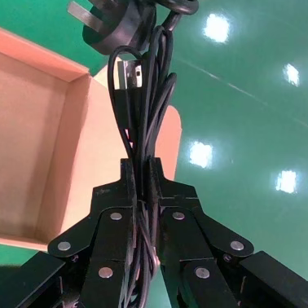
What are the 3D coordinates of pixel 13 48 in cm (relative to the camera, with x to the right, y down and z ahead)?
(-17.1, -12.8, 42.1)

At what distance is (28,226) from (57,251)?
0.366 metres

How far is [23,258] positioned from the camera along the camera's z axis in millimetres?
426

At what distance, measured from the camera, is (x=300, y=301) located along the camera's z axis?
84 mm

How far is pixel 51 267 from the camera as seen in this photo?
90mm

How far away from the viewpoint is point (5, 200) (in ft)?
1.365

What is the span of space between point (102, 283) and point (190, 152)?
0.546m

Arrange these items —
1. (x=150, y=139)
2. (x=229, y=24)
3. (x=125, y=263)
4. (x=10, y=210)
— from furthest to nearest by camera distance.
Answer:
(x=229, y=24) > (x=10, y=210) > (x=150, y=139) > (x=125, y=263)

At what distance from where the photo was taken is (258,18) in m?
0.788

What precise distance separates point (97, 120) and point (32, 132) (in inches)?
3.36

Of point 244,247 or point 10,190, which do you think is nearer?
point 244,247

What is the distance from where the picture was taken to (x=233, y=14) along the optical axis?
0.733 metres

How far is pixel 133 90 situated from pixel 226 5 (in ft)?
2.115

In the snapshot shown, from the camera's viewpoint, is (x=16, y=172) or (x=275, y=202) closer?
(x=16, y=172)

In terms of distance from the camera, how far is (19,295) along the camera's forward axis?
8.0 cm

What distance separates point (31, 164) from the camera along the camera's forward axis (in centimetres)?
44.1

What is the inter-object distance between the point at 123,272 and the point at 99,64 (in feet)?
1.548

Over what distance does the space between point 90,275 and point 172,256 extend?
27 millimetres

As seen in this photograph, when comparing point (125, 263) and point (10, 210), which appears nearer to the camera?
point (125, 263)

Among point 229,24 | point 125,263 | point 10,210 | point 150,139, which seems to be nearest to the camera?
point 125,263

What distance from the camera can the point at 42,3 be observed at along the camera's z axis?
480 mm

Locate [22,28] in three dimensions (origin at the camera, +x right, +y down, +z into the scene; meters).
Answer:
(-0.173, -0.165, 0.458)

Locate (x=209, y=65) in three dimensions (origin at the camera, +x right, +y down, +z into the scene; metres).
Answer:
(0.101, -0.163, 0.675)
